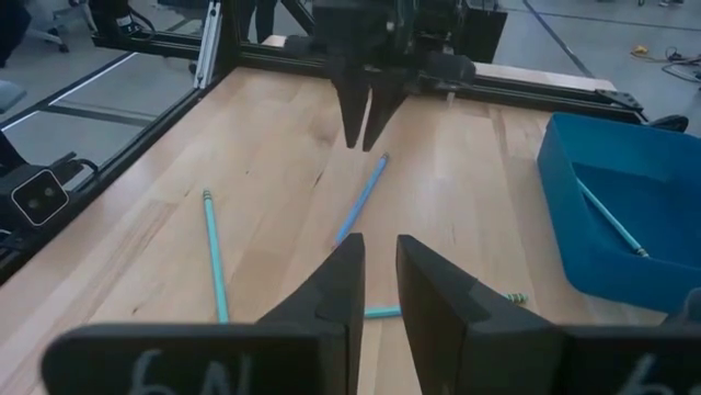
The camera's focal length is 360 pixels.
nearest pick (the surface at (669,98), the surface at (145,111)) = the surface at (145,111)
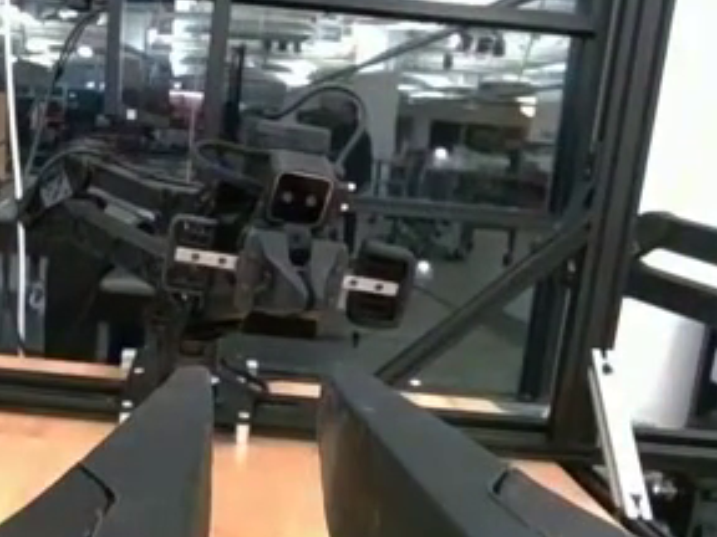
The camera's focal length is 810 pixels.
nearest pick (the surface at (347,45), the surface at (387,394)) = the surface at (387,394)
